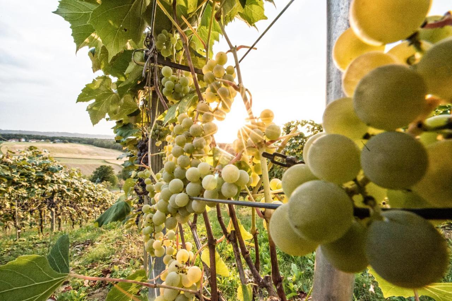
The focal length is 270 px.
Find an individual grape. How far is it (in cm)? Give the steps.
Position in the image: (406, 249)
Opposite edges: (369, 226), (444, 273)
Apparent size = √((444 − 369)² + (273 − 226)²) = 89 px
Physical size ≈ 1.8 cm
Distance = focal length × physical size ÷ apparent size = 270 × 1.8 ÷ 89 = 5.5 cm
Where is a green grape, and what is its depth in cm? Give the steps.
Position in the image: (390, 97)
Opposite edges: (355, 108), (425, 86)
Apparent size = √((425 − 355)² + (108 − 86)²) = 73 px
Physical size ≈ 1.6 cm
Distance = focal length × physical size ÷ apparent size = 270 × 1.6 ÷ 73 = 5.9 cm
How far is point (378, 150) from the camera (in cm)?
5.7
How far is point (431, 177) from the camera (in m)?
0.059
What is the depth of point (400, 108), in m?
0.056
